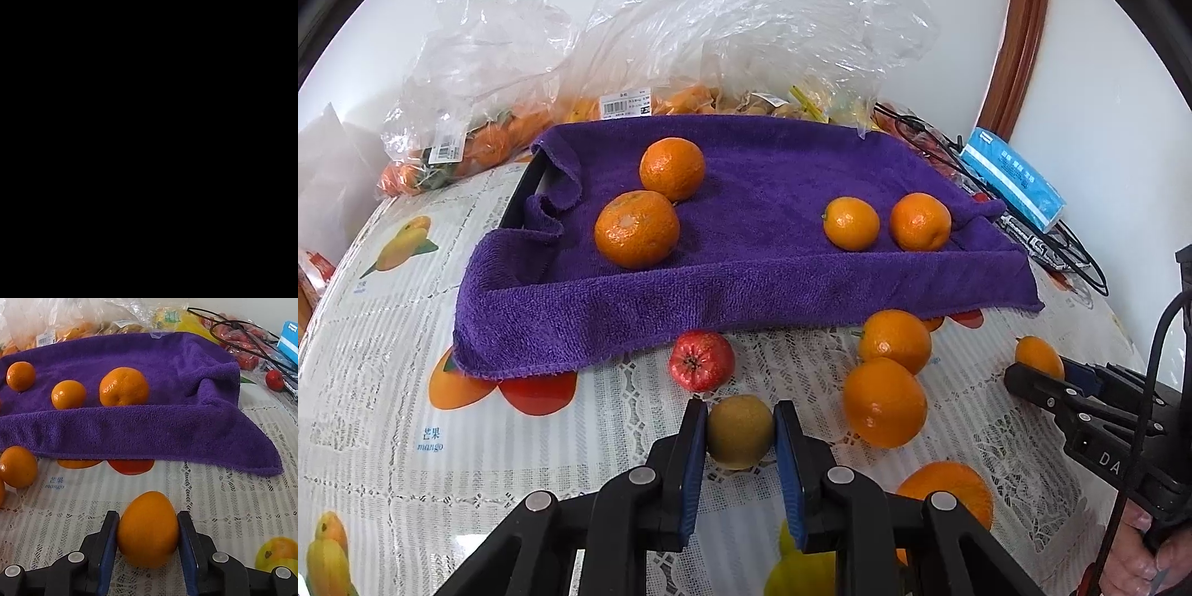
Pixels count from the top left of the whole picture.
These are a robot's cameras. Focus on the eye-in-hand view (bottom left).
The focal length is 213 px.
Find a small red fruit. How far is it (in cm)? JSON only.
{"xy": [274, 380], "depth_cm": 21.9}
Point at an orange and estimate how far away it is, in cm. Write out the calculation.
Pixel: (148, 530)
Edges: (118, 526), (179, 532)
Size in pixels = sqrt((179 - 118)^2 + (532 - 526)^2) = 61 px
True size ≈ 3.0 cm
Distance = focal length * true size / size in pixels = 213 * 3.0 / 61 = 10.5 cm
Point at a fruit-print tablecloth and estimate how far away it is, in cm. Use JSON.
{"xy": [263, 498], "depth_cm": 13.2}
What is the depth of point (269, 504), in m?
0.129
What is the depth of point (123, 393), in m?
0.167
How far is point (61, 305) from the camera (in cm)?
27.1
